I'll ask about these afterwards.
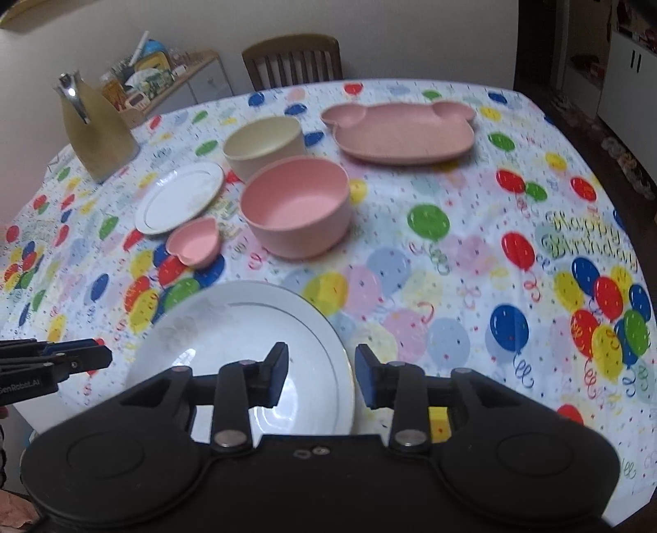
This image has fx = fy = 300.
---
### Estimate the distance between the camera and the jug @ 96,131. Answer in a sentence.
From the viewpoint of this photo, the jug @ 96,131 is 45.9 centimetres away.

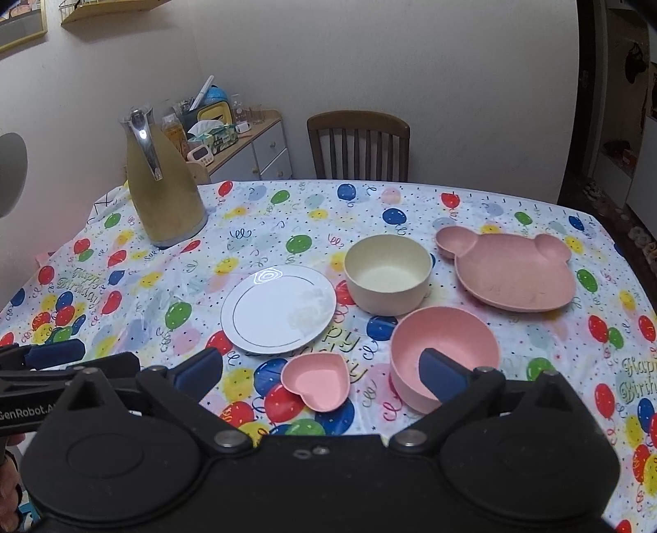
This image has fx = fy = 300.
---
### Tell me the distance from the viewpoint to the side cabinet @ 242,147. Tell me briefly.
The depth of the side cabinet @ 242,147 is 94.7 centimetres.

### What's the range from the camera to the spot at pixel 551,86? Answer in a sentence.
The distance from the camera to the spot at pixel 551,86 is 76.5 centimetres.

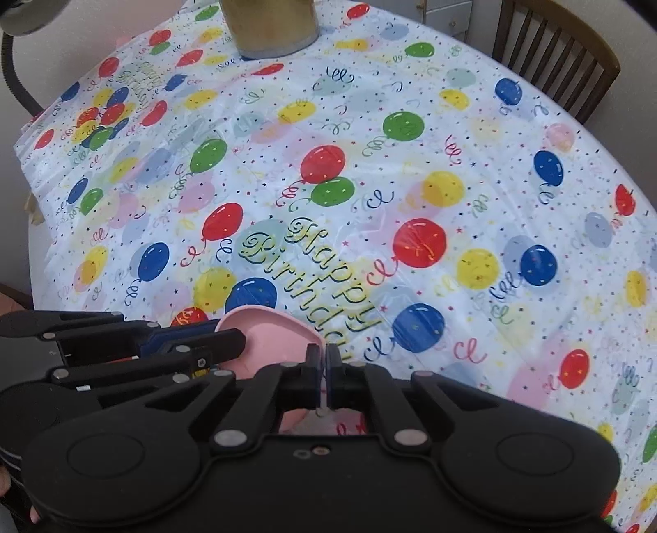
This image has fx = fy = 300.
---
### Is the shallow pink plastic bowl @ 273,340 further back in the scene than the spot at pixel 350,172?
Nope.

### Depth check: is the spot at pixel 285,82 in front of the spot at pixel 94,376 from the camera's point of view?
Nope.

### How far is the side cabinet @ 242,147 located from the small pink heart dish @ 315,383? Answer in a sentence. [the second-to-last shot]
Measured point to point, the side cabinet @ 242,147 and the small pink heart dish @ 315,383 are 87.7 centimetres apart.

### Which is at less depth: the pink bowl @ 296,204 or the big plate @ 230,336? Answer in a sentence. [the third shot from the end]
When the pink bowl @ 296,204 and the big plate @ 230,336 are compared by distance to the camera, the closer is the big plate.

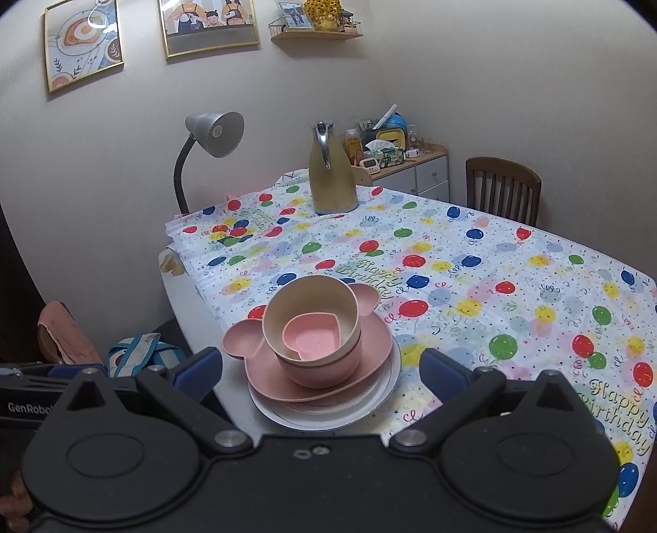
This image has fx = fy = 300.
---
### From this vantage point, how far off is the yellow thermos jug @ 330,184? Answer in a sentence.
Along the camera's viewing axis, the yellow thermos jug @ 330,184 is 86.7 centimetres out.

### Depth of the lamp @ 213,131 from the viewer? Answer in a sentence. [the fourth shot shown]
The estimated depth of the lamp @ 213,131 from the camera is 73.1 centimetres.

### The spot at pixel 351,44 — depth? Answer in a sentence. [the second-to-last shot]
The distance between the lens and the spot at pixel 351,44 is 35.9 centimetres.

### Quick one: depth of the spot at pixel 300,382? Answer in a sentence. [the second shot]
From the lens, the spot at pixel 300,382 is about 32.5 centimetres away.

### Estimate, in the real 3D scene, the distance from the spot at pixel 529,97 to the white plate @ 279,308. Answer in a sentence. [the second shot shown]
Taking depth into account, the spot at pixel 529,97 and the white plate @ 279,308 are 123.6 centimetres apart.

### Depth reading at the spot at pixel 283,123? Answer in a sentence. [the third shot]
The range from the camera to the spot at pixel 283,123 is 32.1 centimetres.

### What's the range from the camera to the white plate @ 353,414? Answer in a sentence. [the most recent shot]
The range from the camera to the white plate @ 353,414 is 32.4 centimetres.

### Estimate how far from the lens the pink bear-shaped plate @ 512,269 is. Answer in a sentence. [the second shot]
Looking through the camera, the pink bear-shaped plate @ 512,269 is about 40.0 centimetres away.

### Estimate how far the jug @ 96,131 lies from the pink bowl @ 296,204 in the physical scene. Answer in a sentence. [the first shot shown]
A string stretched from the pink bowl @ 296,204 to the jug @ 96,131 would measure 51.2 centimetres.

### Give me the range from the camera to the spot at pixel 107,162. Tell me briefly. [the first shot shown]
The spot at pixel 107,162 sits 52.3 centimetres from the camera.

